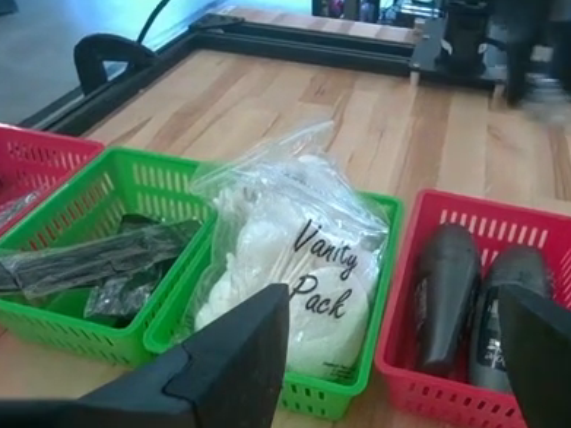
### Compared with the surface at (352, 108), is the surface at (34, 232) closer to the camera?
Yes

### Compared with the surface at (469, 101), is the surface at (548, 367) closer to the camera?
Yes

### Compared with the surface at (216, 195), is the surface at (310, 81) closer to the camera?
No

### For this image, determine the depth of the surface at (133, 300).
292 mm

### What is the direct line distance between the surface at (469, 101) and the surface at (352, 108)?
146 mm

